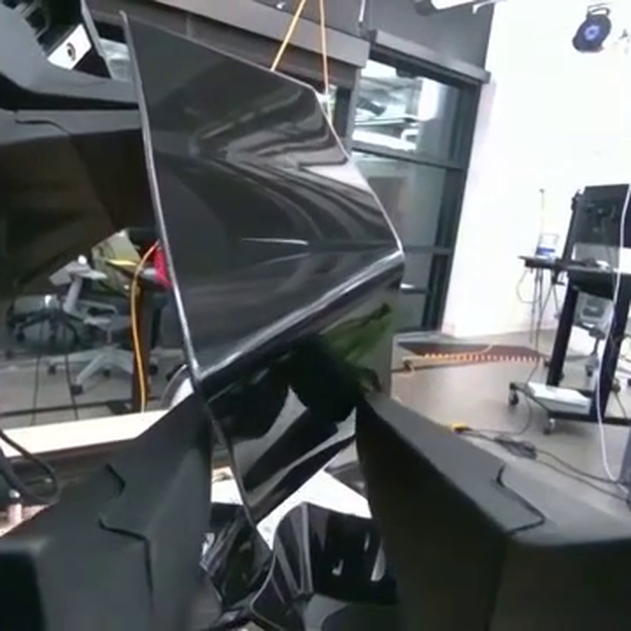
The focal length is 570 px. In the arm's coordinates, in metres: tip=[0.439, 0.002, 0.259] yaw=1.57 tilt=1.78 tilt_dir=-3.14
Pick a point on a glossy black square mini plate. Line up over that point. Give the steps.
Glossy black square mini plate: pixel (263, 230)
Going straight down, the gripper lands at: (293, 412)
Offset right in the picture ~ -0.007 m
Offset up in the picture ~ 0.001 m
Picture right, in the arm's axes = (cos(yaw), sin(yaw)) = (cos(1.57), sin(1.57)) = (0.001, 1.000)
Picture up, in the arm's axes = (-sin(yaw), cos(yaw)) = (-1.000, 0.001)
Move = offset right * picture right + offset up * picture up = -0.007 * (0.001, 1.000) + 0.001 * (-1.000, 0.001) = (-0.001, -0.007) m
Goal = tip + move = (0.439, 0.002) + (-0.001, -0.007) = (0.438, -0.005) m
Length of the move = sqrt((-0.001)**2 + (-0.007)**2) = 0.007 m
Lined up to begin with (within 0.02 m)? 0.007 < 0.02, so yes
